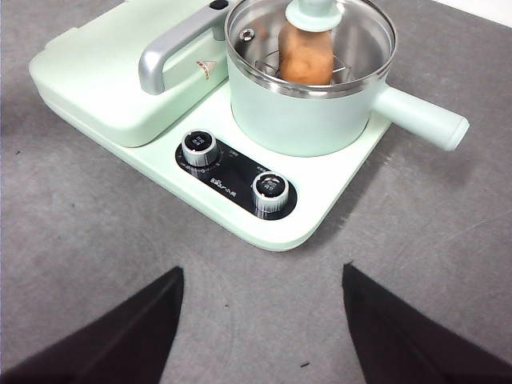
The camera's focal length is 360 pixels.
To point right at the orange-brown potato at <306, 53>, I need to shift 2 inches to the right and 3 inches up.
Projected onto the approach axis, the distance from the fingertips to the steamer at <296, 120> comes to 9 inches.
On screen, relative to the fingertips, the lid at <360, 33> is higher.
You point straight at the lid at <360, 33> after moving 4 inches to the right and 3 inches up.
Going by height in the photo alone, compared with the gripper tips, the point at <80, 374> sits lower.
